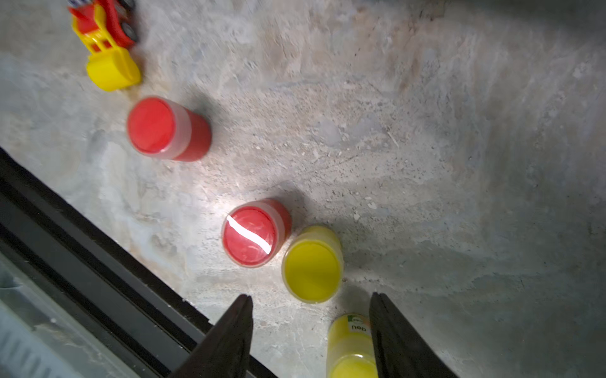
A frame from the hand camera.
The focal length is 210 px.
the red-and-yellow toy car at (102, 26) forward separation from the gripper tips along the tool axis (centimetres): 9.8
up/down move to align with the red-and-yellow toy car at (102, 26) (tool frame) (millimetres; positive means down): -113
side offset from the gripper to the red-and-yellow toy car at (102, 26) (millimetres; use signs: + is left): 130
